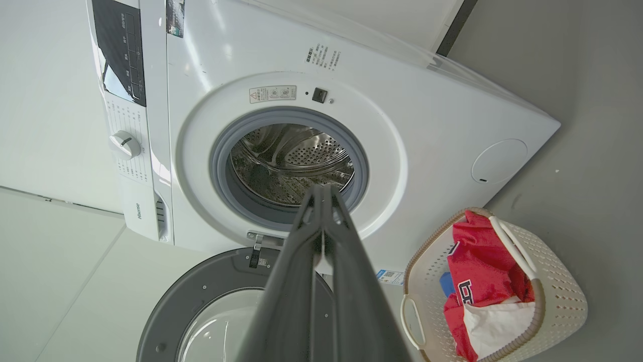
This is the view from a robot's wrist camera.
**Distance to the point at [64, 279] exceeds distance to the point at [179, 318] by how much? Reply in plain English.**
Relative to the camera, the point at [64, 279] is deeper than the point at [179, 318] by 572 mm.

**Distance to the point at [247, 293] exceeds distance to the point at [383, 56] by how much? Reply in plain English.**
Relative to the camera, the point at [247, 293] is deeper than the point at [383, 56] by 221 mm.

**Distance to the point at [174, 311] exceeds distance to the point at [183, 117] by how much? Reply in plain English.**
Relative to the camera, the point at [174, 311] is deeper than the point at [183, 117] by 114 mm.

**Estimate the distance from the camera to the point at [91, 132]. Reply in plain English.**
The distance from the camera to the point at [91, 132] comes out to 1133 mm.

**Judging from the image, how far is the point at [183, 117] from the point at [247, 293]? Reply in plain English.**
The straight-line distance between the point at [183, 117] and the point at [247, 293] is 418 mm.

